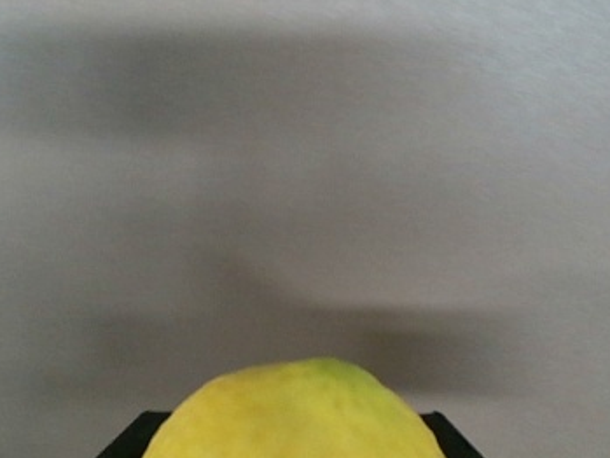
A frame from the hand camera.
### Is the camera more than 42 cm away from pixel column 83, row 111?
No.

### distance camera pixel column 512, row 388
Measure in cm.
20.1

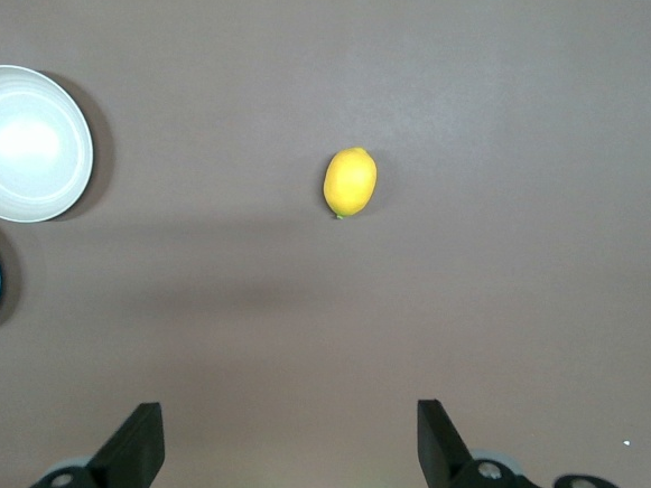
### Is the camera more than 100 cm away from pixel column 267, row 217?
No.

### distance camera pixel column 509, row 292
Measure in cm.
60.8

